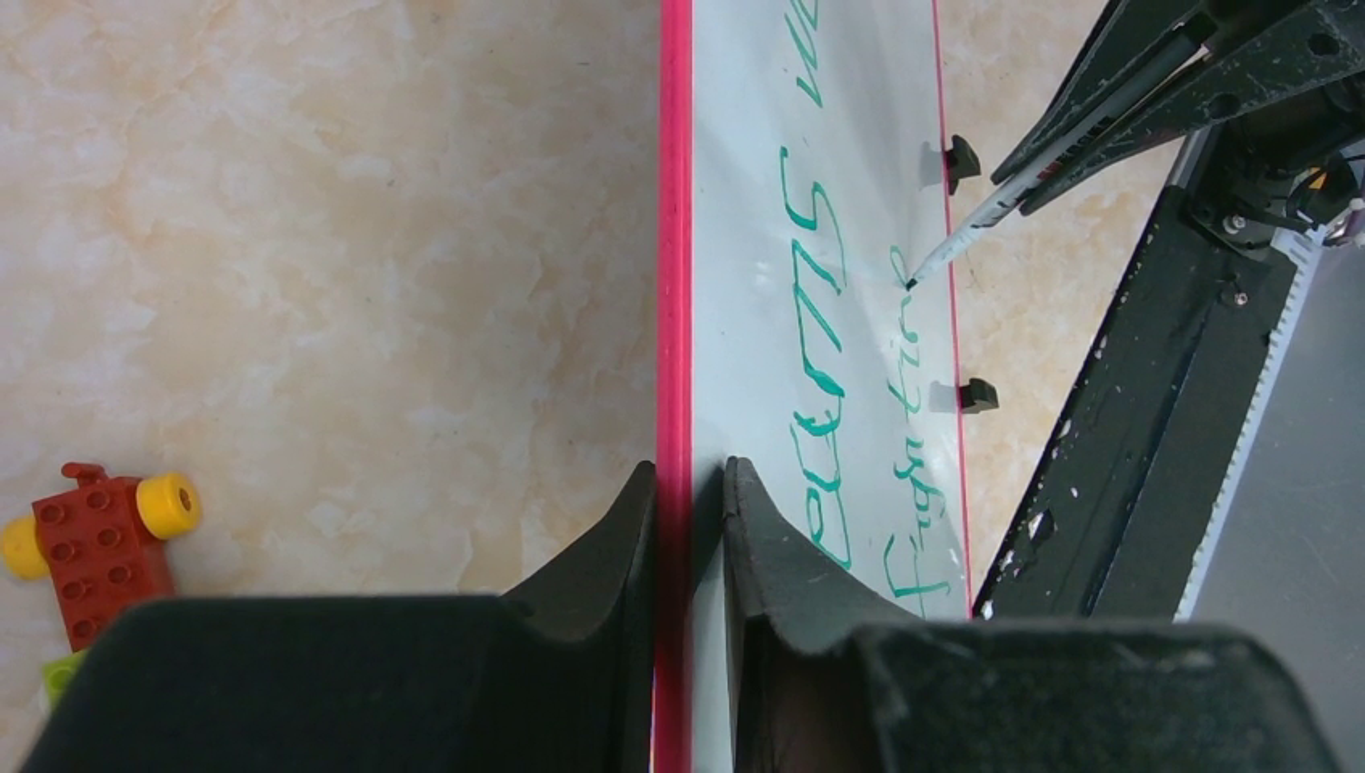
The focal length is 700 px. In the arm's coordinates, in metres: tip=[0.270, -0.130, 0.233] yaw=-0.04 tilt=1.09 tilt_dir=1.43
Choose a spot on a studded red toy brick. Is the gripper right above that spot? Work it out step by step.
Studded red toy brick: pixel (100, 527)
Spot straight below the gripper: (694, 476)
Gap right in the picture ≈ -0.210 m
Gap up in the picture ≈ -0.011 m
Picture right, in the arm's axes = (cos(yaw), sin(yaw)) = (cos(-0.04), sin(-0.04)) = (0.999, -0.040)
Picture up, in the arm's axes = (-sin(yaw), cos(yaw)) = (0.040, 0.999)
Move = gap right * picture right + gap up * picture up = -0.210 * (0.999, -0.040) + (-0.011) * (0.040, 0.999) = (-0.210, -0.003) m
Goal = tip + move = (0.270, -0.130) + (-0.210, -0.003) = (0.060, -0.133) m
Length of the move = sqrt((-0.210)^2 + (-0.003)^2) = 0.210 m
Lined up (within 0.02 m)? 0.210 >= 0.02, so no
